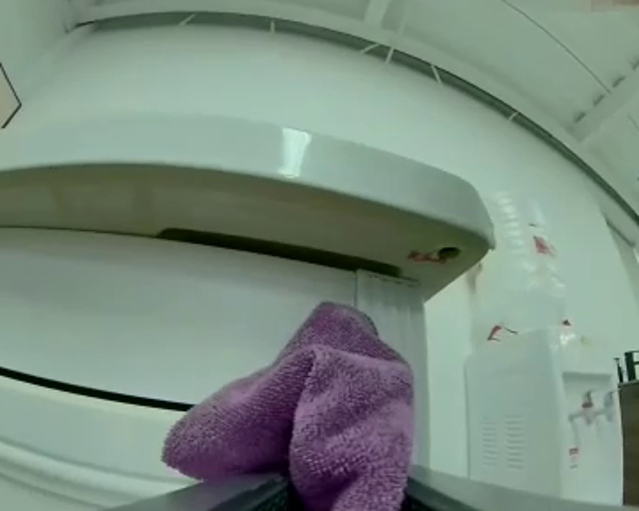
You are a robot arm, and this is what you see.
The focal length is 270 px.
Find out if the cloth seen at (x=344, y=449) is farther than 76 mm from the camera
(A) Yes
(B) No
(B)
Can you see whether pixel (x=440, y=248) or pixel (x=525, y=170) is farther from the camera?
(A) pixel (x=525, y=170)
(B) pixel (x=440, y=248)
(A)
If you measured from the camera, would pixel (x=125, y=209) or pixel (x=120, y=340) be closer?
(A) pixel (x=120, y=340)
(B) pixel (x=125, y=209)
(A)
